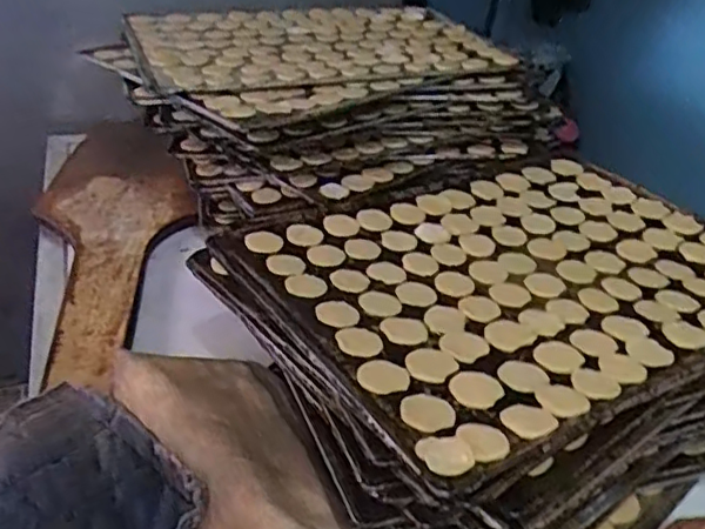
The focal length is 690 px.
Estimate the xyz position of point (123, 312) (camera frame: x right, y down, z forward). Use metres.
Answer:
(-0.215, 0.045, 0.658)

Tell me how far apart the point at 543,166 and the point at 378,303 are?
36.5 cm

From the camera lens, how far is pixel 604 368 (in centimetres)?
46.7

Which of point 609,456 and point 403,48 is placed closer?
point 609,456

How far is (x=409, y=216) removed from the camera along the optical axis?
26.14 inches

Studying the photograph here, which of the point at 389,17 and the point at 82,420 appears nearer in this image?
the point at 82,420

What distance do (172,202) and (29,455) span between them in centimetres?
43.2

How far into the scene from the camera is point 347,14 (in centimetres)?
105.7

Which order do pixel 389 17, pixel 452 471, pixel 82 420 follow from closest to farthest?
1. pixel 452 471
2. pixel 82 420
3. pixel 389 17

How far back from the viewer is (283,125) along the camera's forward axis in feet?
2.248

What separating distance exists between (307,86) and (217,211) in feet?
0.593

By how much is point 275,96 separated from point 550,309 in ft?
1.214

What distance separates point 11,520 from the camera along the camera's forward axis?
0.450 meters

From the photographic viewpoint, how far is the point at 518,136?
2.848ft

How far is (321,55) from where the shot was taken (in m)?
0.871

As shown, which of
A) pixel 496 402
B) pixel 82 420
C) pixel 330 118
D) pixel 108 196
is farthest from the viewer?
pixel 108 196

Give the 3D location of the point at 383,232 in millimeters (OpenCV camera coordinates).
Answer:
(29, -30, 638)

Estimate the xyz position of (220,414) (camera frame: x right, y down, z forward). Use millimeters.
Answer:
(-95, 108, 496)

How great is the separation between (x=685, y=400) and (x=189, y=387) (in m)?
0.368

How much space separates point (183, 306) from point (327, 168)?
0.708 feet

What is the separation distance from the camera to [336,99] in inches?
29.31

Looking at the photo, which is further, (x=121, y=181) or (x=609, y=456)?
(x=121, y=181)

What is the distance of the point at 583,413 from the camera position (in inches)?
16.53
